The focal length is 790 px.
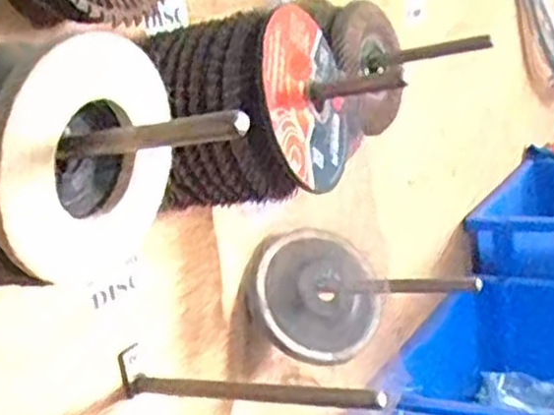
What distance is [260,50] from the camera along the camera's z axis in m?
0.38

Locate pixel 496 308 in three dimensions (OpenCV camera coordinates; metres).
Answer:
(0.249, 0.115, 0.884)

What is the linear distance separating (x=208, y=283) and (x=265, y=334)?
5.4cm

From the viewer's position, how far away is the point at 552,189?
1.09 metres

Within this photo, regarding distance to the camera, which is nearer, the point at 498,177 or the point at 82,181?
the point at 82,181

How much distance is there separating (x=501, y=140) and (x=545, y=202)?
107 mm

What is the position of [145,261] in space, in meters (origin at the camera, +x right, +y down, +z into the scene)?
(-0.075, 0.031, 0.454)

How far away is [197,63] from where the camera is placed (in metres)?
0.40

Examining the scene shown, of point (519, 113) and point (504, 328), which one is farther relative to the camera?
point (519, 113)

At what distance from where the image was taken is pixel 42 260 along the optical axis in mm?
294

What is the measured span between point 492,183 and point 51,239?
84.2cm

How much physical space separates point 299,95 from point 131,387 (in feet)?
0.61

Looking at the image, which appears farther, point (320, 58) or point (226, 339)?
point (226, 339)

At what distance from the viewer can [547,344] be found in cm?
86.0

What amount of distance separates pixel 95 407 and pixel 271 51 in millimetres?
209

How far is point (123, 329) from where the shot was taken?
1.440ft

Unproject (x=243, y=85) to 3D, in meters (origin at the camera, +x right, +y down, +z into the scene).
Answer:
(-0.016, -0.059, 0.382)

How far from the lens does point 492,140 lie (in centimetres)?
103.7

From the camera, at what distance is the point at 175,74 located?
40.9 centimetres

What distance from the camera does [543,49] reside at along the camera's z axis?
1.13 metres

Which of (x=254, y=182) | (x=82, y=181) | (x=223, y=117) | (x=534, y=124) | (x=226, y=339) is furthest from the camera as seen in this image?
(x=534, y=124)

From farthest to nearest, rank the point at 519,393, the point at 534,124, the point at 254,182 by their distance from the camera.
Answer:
the point at 534,124 → the point at 519,393 → the point at 254,182

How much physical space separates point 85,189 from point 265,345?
9.31 inches
